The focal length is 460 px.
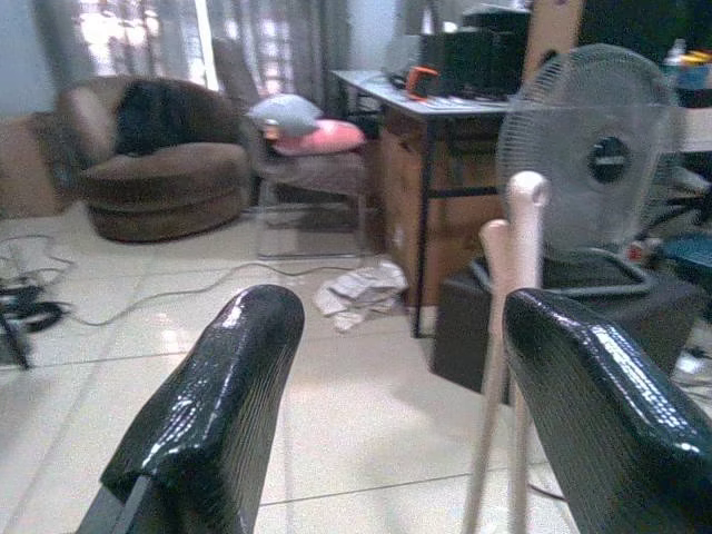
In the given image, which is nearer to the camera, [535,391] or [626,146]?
[535,391]

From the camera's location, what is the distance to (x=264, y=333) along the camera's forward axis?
0.077 m

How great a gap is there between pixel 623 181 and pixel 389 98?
26.28 inches

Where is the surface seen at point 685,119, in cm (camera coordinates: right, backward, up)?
(88.2, -122.8, 39.8)

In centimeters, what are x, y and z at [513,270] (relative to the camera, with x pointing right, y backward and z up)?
(13.3, -39.5, -0.4)

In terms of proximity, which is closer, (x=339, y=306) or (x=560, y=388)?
(x=560, y=388)

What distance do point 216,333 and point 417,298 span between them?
1.298 meters

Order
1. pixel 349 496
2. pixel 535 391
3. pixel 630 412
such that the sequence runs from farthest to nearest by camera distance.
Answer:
pixel 349 496 > pixel 535 391 > pixel 630 412

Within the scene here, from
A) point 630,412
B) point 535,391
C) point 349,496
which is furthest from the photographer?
point 349,496

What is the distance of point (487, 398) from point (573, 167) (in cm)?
69.7

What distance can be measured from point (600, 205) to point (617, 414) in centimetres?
107.9

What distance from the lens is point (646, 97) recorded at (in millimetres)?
981

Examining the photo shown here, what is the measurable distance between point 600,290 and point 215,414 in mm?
1119

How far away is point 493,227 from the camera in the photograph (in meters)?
0.429

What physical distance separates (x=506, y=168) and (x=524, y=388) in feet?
3.087

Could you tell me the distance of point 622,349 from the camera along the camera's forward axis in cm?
7.0

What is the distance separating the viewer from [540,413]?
0.083 meters

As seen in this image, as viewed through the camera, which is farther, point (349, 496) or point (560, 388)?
point (349, 496)

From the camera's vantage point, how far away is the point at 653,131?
3.295 ft

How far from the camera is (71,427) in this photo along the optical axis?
1088mm

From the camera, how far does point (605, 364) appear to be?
0.068 meters

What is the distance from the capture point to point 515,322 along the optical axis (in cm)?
9.7

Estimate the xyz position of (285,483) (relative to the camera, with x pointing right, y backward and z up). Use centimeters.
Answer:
(-15.9, -97.0, -46.3)
